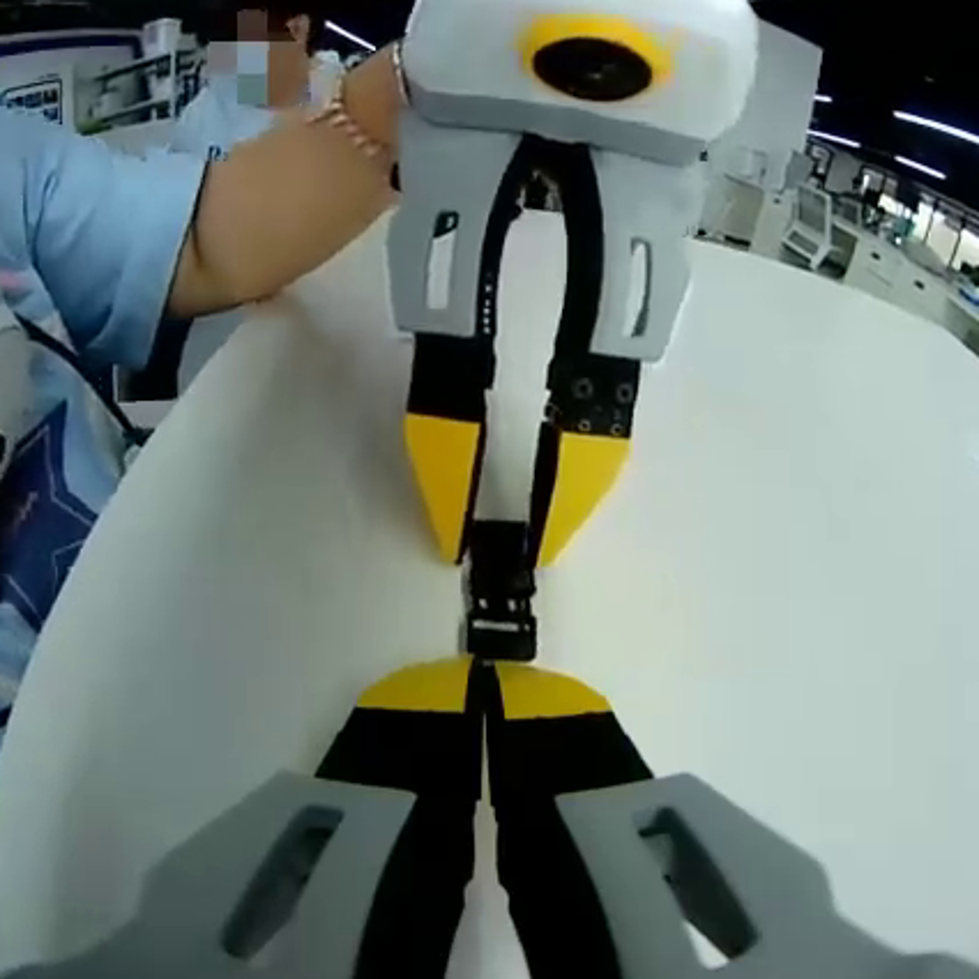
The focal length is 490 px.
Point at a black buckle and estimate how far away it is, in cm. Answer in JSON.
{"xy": [498, 583], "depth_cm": 14.0}
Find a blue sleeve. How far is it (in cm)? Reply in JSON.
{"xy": [100, 215], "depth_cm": 18.1}
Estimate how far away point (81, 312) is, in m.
0.205
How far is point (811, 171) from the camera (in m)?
2.595
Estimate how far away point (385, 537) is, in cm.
16.2
